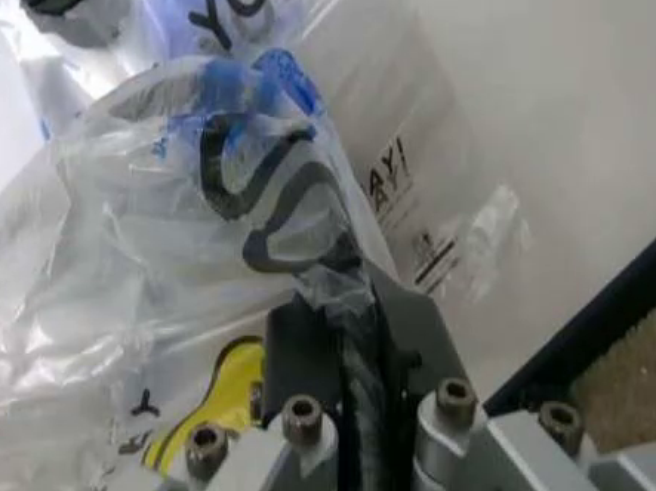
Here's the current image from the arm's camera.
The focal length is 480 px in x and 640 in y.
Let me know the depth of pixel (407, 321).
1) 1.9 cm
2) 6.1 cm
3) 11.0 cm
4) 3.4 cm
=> 3) 11.0 cm
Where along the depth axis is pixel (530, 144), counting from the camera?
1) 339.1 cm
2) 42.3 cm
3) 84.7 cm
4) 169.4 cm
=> 2) 42.3 cm
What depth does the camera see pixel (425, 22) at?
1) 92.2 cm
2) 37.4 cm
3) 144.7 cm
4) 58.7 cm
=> 2) 37.4 cm
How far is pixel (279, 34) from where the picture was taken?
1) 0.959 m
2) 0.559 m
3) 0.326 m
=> 3) 0.326 m
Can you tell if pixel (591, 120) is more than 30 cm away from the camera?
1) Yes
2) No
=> 1) Yes
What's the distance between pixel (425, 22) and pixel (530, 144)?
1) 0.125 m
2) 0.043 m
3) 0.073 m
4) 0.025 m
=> 1) 0.125 m
